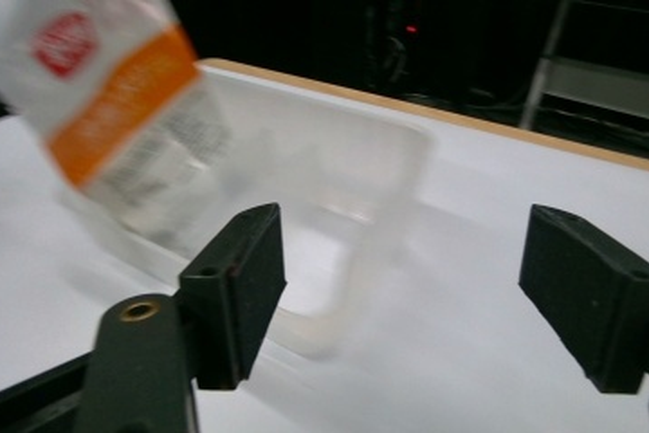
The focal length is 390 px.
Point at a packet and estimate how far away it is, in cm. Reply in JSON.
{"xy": [94, 74], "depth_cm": 22.5}
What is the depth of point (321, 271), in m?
0.282
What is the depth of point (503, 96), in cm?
194.7
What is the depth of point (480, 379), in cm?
22.3
